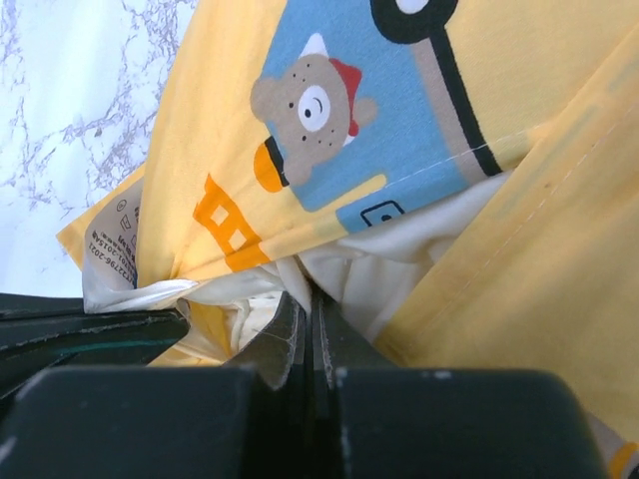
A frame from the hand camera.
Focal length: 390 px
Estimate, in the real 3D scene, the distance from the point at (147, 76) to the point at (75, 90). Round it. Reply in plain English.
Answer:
The distance separating the point at (147, 76) and the point at (75, 90) is roughly 7 cm.
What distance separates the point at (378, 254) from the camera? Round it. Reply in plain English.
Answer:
The distance between the lens and the point at (378, 254) is 12 cm.
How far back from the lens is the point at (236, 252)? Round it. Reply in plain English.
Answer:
The distance between the camera and the point at (236, 252) comes out to 12 cm.
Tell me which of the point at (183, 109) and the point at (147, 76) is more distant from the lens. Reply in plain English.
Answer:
Of the point at (183, 109) and the point at (147, 76), the one with the larger depth is the point at (147, 76).
